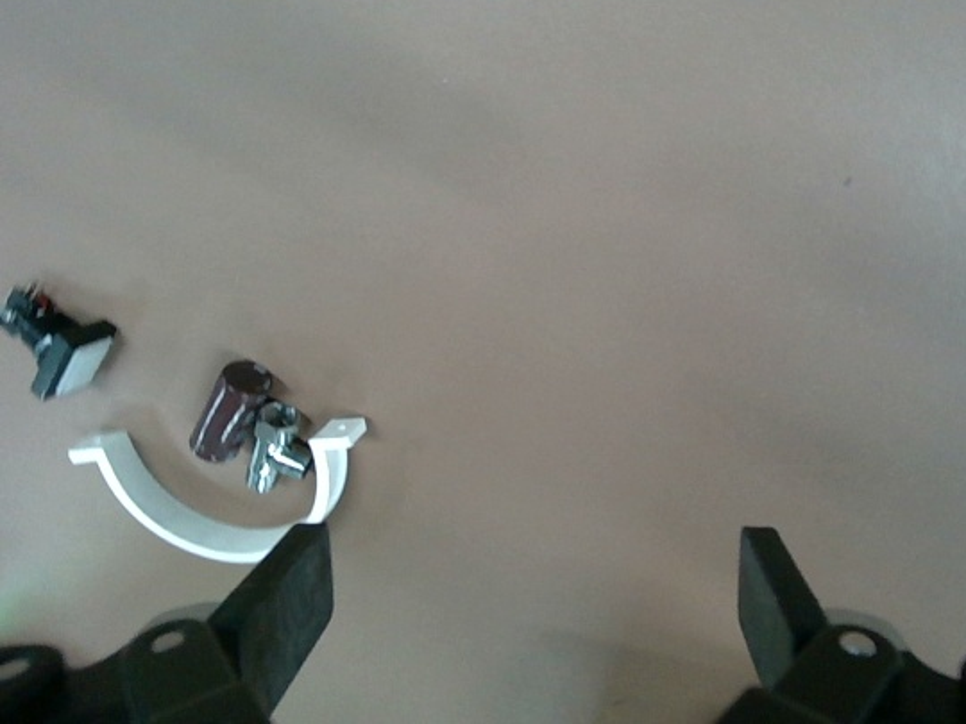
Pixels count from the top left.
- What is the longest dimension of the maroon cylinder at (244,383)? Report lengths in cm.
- It's about 6.8 cm long.
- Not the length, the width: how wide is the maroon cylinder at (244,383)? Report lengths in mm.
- I'd put it at 28 mm.
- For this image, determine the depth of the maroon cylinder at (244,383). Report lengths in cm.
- Looks like 40.6 cm.
